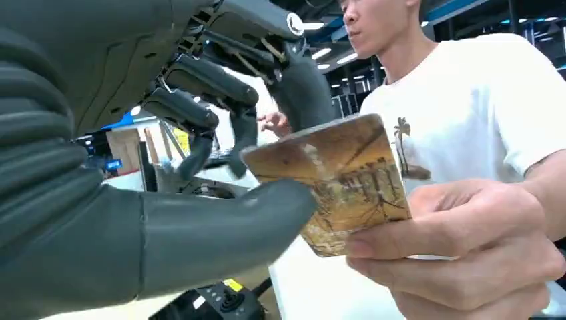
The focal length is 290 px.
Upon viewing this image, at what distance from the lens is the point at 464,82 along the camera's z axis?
48.7cm

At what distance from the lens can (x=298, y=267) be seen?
30.1 cm

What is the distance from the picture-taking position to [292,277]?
0.964 ft
